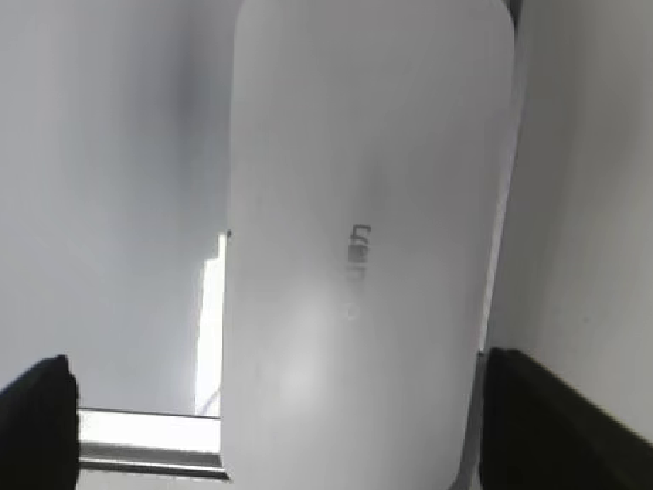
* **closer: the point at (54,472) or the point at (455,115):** the point at (54,472)
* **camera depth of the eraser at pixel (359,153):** 16.1 centimeters
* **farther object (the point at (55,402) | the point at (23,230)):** the point at (23,230)
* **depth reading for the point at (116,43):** 18.1 centimeters
